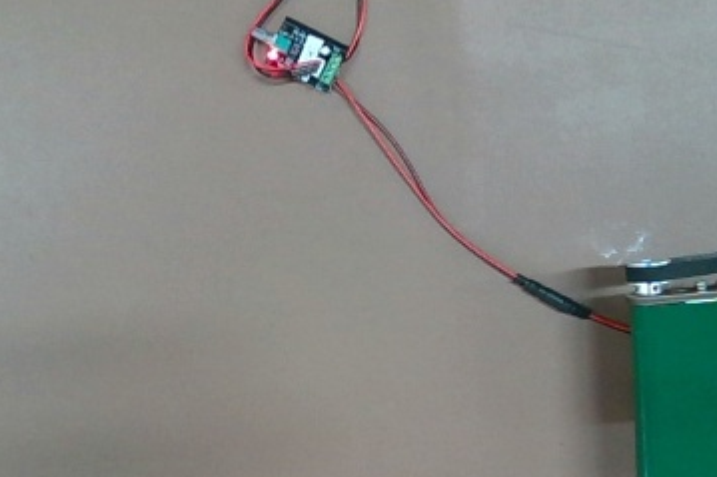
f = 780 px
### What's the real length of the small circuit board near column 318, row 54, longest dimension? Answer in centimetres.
5.0 centimeters

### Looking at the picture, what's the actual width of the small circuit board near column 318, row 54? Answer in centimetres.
3.3 centimeters

